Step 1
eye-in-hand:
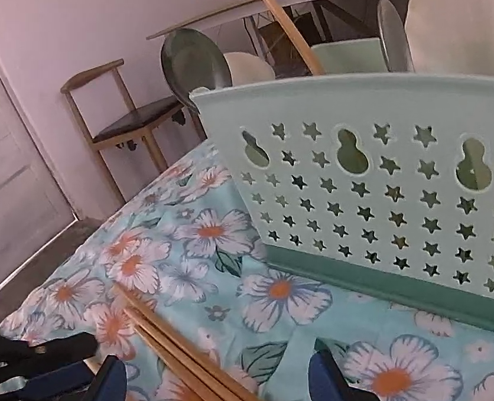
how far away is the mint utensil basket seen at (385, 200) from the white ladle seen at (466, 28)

0.10 metres

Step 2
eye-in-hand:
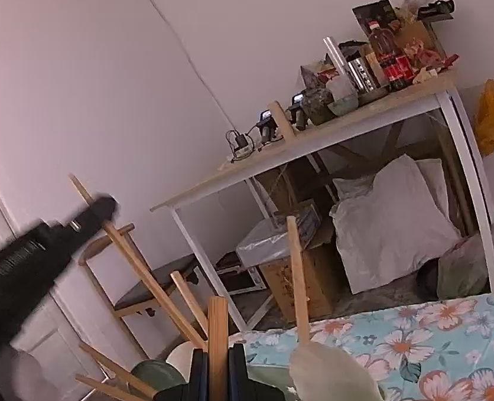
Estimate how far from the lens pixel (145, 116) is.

2.23 metres

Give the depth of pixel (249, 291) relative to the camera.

2.04 metres

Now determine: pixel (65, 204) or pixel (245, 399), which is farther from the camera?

pixel (65, 204)

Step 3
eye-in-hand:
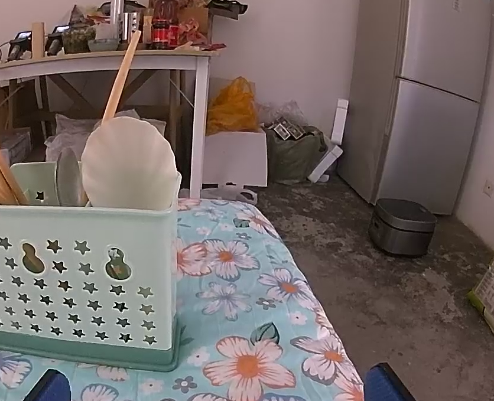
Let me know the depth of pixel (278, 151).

2.01 metres

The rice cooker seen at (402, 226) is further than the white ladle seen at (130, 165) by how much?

1.19 metres

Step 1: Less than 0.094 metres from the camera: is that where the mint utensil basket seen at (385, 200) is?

no

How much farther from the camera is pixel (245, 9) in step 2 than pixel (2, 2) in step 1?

1.00 metres

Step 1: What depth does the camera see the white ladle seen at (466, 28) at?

0.13 metres

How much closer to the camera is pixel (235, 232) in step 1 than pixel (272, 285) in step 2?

1.20 metres

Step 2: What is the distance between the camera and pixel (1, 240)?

1.56 metres

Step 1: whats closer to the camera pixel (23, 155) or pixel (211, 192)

pixel (211, 192)

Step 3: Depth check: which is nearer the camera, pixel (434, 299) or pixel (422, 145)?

pixel (434, 299)

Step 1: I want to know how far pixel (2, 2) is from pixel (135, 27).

0.73 metres

